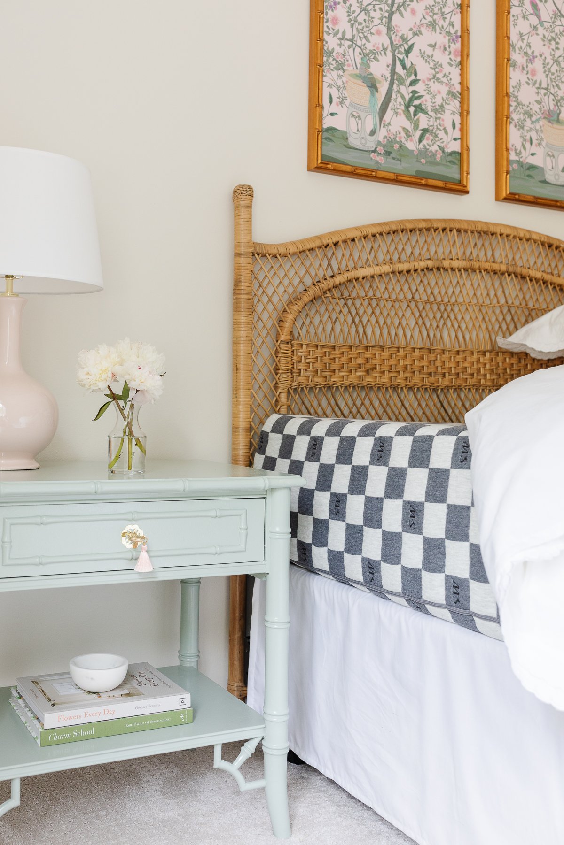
The scene depth at the rattan bed post at (240, 413) is 264 cm.
The actual distance between the green book at (96, 726) and the white book at (101, 705) is close to 4 cm.
The estimated depth of the clear glass vase at (127, 443) from the camera is 221 cm.
Between the green book at (96, 726) and the spot at (236, 304), the greater distance from the camera belongs to the spot at (236, 304).
